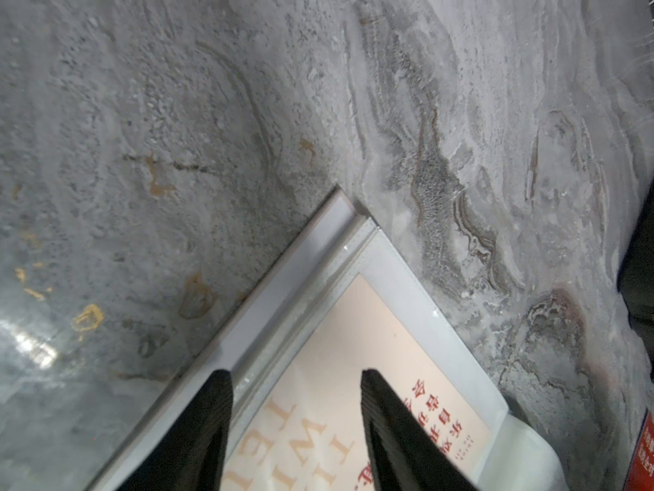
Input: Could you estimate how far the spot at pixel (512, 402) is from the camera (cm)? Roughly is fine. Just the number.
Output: 23
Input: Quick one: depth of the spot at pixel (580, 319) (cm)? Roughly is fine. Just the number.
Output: 28
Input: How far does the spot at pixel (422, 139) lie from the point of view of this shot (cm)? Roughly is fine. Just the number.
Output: 16
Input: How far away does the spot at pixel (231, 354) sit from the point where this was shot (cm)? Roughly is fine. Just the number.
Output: 10
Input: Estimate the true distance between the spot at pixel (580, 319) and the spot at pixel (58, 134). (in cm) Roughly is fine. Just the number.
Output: 39
